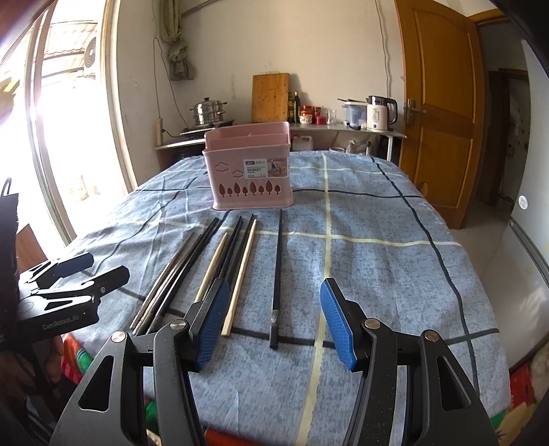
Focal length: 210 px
Of the surface at (389, 157) and the surface at (185, 152), which has the smaller depth? Answer: The surface at (389, 157).
Of the surface at (235, 100) and the surface at (219, 296), which has the smaller depth? Answer: The surface at (219, 296).
Of the surface at (320, 212) and the surface at (370, 141), which has the smaller depth? Answer: The surface at (320, 212).
Estimate the camera's range to the surface at (335, 216). Answer: About 324 millimeters.
Could you tell me how far apart the surface at (389, 157) and the surface at (335, 216) really are? Answer: About 1151 millimeters.
